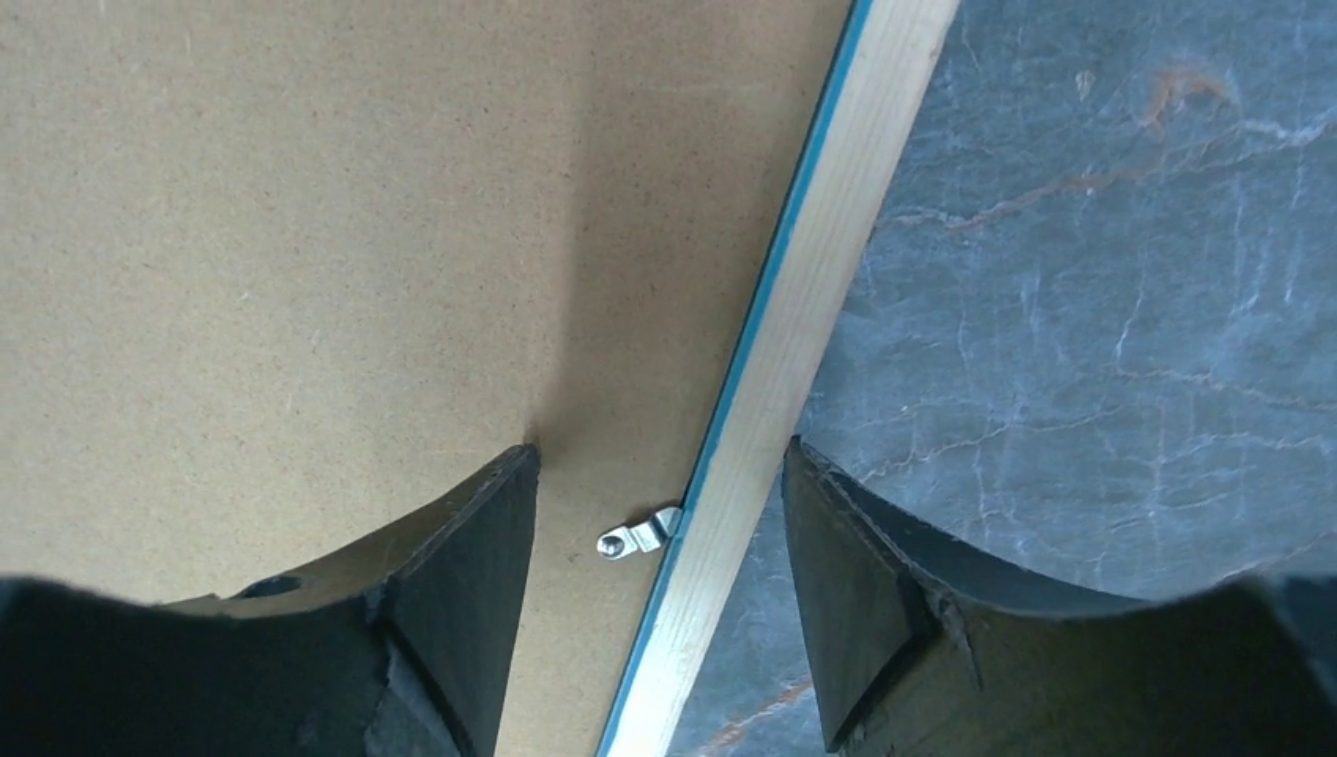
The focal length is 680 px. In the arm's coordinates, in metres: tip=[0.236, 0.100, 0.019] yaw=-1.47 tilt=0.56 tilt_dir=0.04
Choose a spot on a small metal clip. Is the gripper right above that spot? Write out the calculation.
Small metal clip: pixel (637, 536)
Where the gripper would land: (656, 444)
Gap right in the image ≈ -0.005 m
Gap up in the image ≈ -0.024 m
Image right, in the arm's axes = (cos(yaw), sin(yaw)) = (cos(-1.47), sin(-1.47)) = (0.101, -0.995)
Image up, in the arm's axes = (-sin(yaw), cos(yaw)) = (0.995, 0.101)
Move = gap right × image right + gap up × image up = -0.005 × (0.101, -0.995) + (-0.024) × (0.995, 0.101) = (-0.024, 0.003) m
New position = tip + move = (0.236, 0.100) + (-0.024, 0.003) = (0.212, 0.103) m
Length of the move = √((-0.024)² + 0.003²) = 0.024 m
Lined up (within 0.02 m)? 0.024 ≥ 0.02, so no
